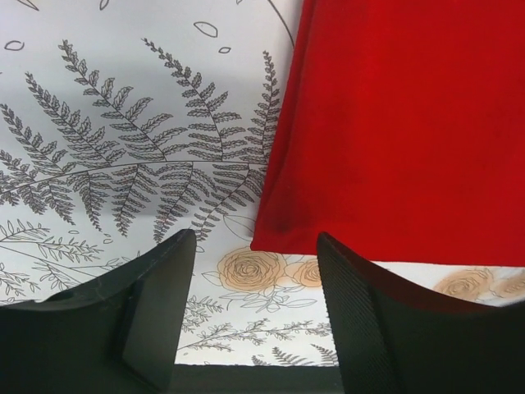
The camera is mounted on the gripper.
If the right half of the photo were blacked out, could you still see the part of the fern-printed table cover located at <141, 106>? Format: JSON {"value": "yes"}
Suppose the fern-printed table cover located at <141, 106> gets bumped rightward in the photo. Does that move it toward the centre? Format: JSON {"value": "yes"}
